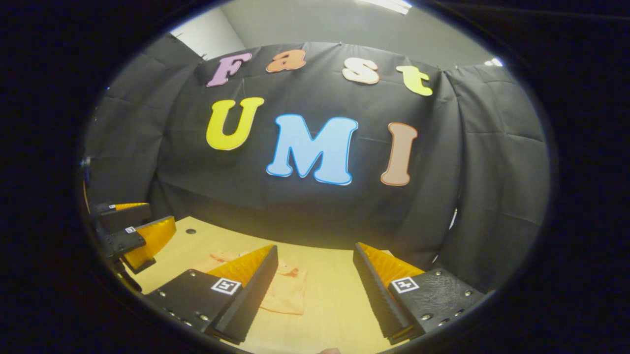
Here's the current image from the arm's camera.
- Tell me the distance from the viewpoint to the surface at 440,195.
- 22.0 in
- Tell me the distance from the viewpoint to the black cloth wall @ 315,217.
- 25.4 in
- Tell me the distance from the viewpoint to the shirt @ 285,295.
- 13.1 in
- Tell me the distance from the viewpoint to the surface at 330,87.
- 23.2 in
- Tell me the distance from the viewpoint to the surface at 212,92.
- 24.9 in
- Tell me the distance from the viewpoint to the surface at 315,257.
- 23.0 in
